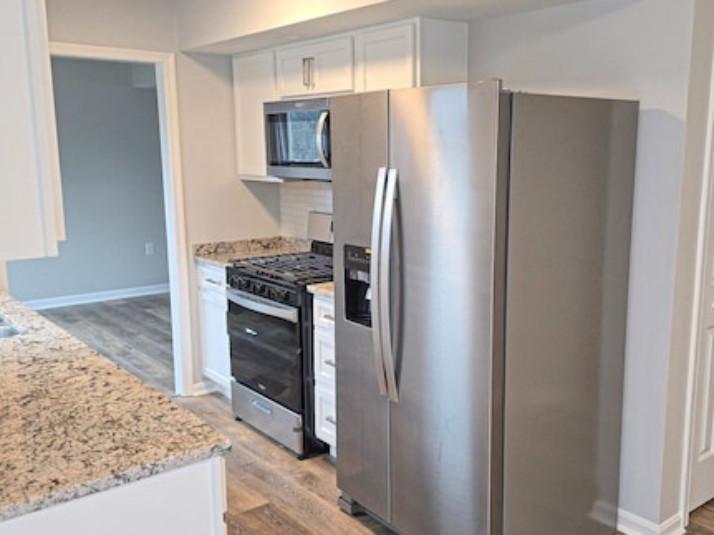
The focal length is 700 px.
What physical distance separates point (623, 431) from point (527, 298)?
87 centimetres

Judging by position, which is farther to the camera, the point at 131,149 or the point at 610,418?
the point at 131,149

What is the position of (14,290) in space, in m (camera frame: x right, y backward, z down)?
(-3.34, -7.04, 0.23)

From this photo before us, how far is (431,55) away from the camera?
3.10 metres

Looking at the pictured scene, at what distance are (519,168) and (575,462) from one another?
1.15 meters

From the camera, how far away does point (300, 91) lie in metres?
3.82

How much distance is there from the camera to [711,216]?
267cm

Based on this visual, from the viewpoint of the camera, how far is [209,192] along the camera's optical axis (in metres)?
4.48

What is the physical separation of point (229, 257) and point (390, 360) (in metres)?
2.01

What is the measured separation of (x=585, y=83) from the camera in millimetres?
2749

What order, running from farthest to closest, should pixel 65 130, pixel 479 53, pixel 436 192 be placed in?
pixel 65 130 → pixel 479 53 → pixel 436 192

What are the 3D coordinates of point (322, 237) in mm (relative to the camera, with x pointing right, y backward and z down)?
(-207, -4243, -180)

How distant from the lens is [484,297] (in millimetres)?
2282

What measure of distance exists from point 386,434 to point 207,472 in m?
1.20

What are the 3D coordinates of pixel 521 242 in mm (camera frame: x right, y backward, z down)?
(541, -2288, -82)

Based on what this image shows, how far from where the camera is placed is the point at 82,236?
23.8ft

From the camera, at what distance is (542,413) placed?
8.08ft

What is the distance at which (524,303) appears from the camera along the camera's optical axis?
2339 mm

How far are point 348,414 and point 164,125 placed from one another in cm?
231

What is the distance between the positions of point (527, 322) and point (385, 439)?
31.3 inches

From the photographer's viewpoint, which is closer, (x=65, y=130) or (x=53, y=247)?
(x=53, y=247)

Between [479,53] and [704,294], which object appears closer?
[704,294]

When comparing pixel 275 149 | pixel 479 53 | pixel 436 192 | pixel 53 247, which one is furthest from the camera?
pixel 275 149
